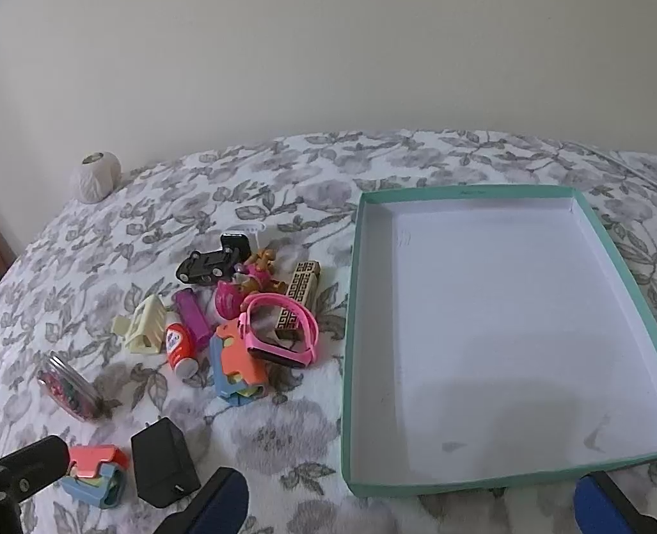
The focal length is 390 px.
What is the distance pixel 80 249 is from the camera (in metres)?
0.578

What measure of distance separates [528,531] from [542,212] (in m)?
0.322

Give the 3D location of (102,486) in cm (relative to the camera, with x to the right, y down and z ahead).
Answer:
(-18.4, 14.9, 23.3)

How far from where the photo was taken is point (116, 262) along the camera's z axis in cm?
49.9

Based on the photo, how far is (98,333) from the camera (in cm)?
39.5

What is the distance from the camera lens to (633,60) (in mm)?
405

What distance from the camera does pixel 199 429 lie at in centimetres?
27.3

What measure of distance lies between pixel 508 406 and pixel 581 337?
8.9cm

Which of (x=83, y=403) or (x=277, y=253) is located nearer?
(x=83, y=403)

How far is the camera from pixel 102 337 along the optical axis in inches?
15.29

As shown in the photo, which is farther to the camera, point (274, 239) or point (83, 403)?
point (274, 239)

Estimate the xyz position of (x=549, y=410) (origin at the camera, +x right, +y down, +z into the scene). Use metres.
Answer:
(0.146, 0.091, 0.218)

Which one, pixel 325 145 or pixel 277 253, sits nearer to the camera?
pixel 277 253

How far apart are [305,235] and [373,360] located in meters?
0.183

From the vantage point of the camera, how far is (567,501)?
0.564 feet

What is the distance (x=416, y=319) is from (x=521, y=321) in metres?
0.084

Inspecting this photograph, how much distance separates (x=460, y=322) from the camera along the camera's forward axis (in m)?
0.290

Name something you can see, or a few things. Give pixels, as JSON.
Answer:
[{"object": "empty teal-rimmed tray", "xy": [354, 353]}]
